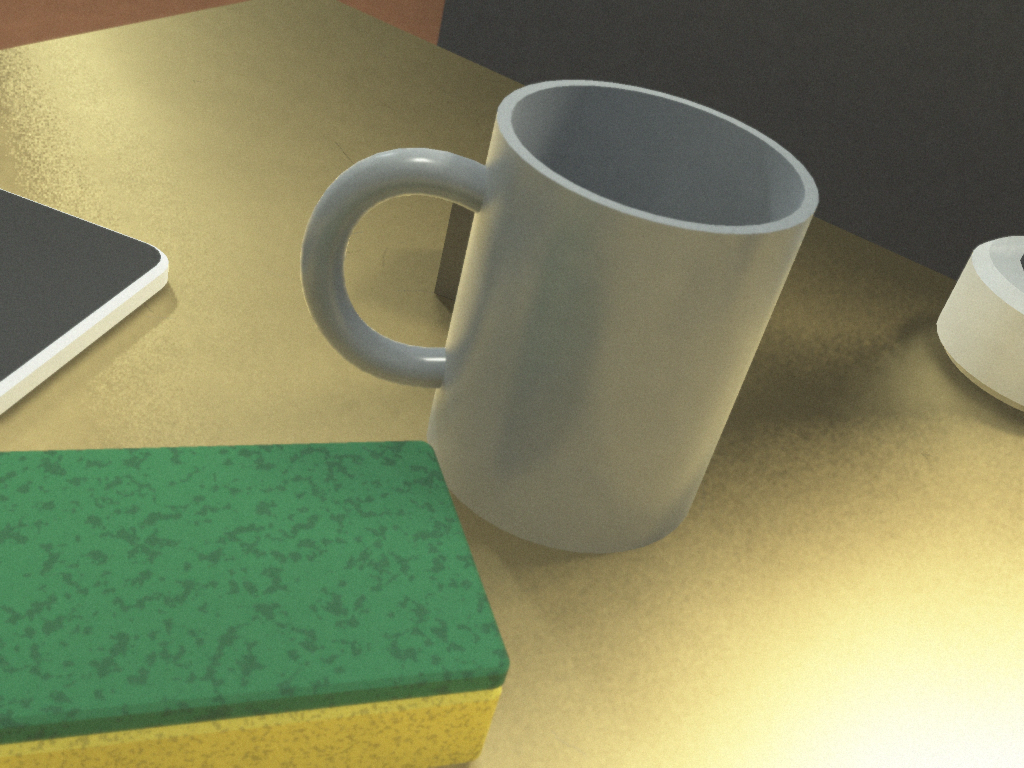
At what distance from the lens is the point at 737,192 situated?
266 millimetres

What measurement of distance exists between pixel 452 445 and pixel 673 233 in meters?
0.081

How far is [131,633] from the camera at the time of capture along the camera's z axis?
7.09 inches

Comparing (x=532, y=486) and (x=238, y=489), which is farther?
(x=532, y=486)

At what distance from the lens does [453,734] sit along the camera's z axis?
19.8 centimetres

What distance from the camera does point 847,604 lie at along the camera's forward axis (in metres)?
0.265

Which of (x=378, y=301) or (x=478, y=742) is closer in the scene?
(x=478, y=742)

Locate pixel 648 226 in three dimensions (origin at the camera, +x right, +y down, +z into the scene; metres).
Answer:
(0.026, -0.030, 0.210)

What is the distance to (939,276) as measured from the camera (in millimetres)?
427

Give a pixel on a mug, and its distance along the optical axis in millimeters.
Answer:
[582, 303], 223 millimeters

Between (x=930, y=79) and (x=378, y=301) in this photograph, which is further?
(x=930, y=79)

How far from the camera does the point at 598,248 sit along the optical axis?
0.215 metres

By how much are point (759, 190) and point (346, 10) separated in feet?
1.060

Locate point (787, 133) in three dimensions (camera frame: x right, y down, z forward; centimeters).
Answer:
(14.5, -13.1, 58.2)

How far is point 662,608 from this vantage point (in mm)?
251

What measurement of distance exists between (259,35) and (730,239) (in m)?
0.324

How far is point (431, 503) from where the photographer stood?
22.0 cm

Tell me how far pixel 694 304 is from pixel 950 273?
15.56 inches
